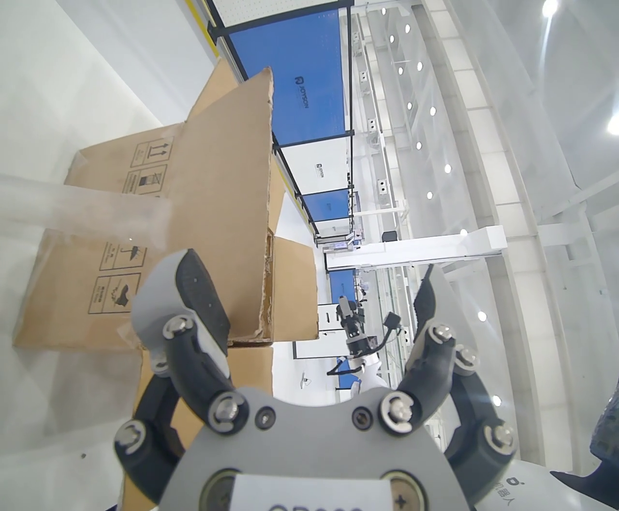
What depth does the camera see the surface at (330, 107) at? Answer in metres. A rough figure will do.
2.5m
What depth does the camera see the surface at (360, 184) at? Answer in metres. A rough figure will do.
6.2m
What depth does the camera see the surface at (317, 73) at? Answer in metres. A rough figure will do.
2.2m
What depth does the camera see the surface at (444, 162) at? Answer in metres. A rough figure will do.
5.3m
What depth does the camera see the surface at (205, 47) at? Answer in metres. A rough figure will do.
1.7m
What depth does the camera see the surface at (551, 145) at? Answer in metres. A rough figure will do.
3.5m
